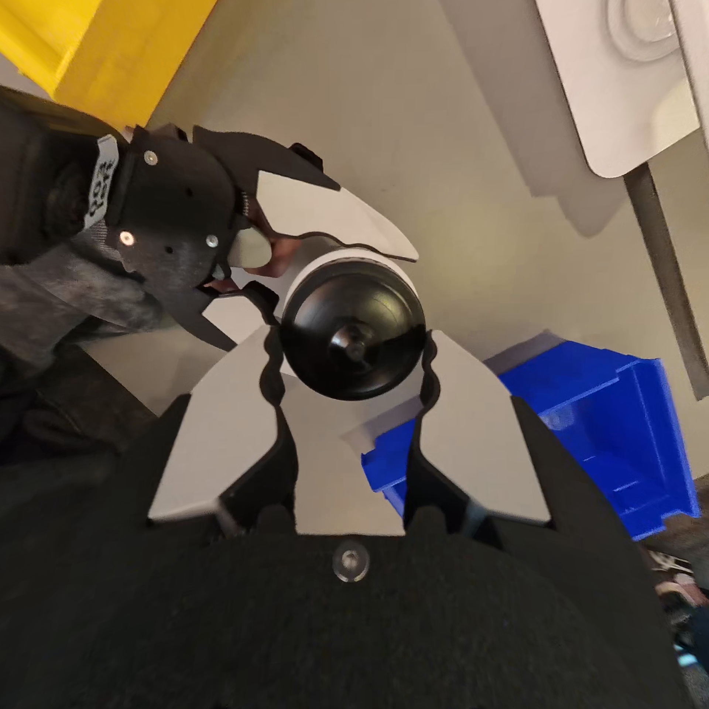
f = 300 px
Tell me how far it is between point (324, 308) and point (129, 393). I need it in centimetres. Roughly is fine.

I get 42 cm.

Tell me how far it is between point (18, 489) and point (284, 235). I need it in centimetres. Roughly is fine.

I get 42 cm.

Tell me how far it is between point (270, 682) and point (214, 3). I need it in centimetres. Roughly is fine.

I get 40 cm.

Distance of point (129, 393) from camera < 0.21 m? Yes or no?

no

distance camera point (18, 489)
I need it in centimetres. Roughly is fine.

It's roughly 32 cm from the lens.

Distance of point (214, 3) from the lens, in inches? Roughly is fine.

Depth: 9 in.

